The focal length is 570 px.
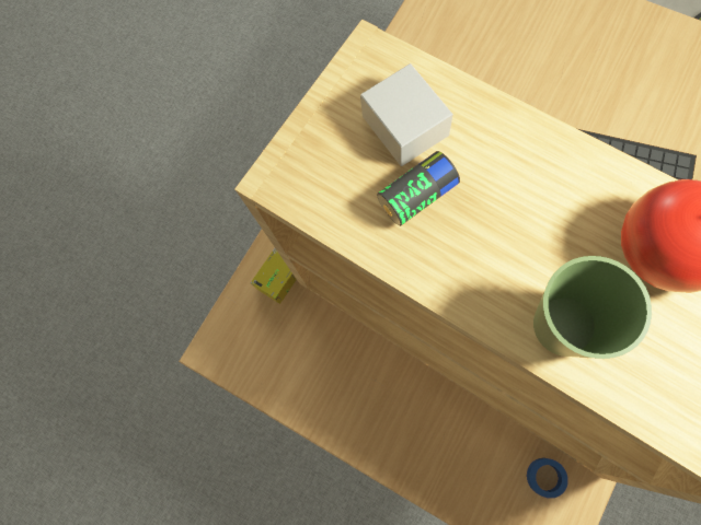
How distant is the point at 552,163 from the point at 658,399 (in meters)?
0.20

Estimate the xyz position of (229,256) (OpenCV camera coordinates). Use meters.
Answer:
(-0.381, -0.019, 1.801)

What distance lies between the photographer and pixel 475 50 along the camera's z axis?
0.92 meters

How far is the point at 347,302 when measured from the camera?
2.634ft

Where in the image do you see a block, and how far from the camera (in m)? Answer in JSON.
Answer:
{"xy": [405, 114], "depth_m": 0.465}

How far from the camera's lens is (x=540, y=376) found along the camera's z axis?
17.19 inches

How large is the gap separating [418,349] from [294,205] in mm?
360

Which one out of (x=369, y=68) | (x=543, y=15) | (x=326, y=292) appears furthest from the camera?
(x=543, y=15)

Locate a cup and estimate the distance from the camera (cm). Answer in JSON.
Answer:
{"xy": [593, 310], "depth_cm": 43.7}

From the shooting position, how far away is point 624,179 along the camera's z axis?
0.47m

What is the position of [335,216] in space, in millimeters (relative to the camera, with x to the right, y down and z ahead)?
(-13, -40, 486)

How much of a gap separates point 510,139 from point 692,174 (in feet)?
1.57

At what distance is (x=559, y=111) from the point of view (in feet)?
2.88

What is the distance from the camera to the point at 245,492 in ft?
5.26

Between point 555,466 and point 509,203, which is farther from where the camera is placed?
point 555,466

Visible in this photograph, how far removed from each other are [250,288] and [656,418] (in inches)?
22.21

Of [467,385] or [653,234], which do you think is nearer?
[653,234]

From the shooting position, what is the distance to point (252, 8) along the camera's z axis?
205.5 cm

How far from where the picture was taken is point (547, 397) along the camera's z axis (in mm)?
590

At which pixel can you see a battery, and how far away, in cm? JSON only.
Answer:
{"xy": [418, 187], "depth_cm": 45.2}
